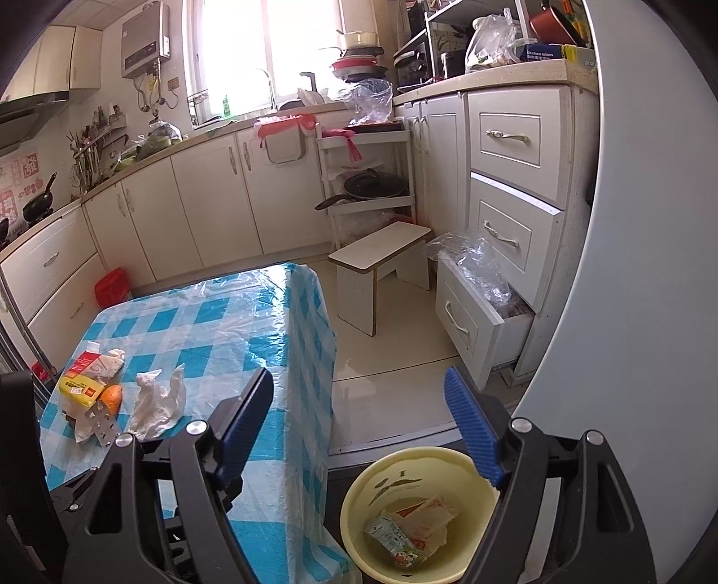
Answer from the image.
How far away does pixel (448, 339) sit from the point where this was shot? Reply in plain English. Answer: The distance between the lens and pixel (448, 339) is 0.872 m.
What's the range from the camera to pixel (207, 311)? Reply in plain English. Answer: The range from the camera to pixel (207, 311) is 0.397 m.
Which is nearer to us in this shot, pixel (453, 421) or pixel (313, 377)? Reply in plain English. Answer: Between pixel (313, 377) and pixel (453, 421), the nearer to the camera turns out to be pixel (313, 377).
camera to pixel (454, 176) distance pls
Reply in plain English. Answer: From the lens, pixel (454, 176) is about 0.715 m away.
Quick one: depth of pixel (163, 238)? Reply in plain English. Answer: The camera depth at pixel (163, 238) is 1.216 m.
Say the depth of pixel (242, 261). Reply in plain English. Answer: As far as I can tell, pixel (242, 261) is 1.390 m from the camera.
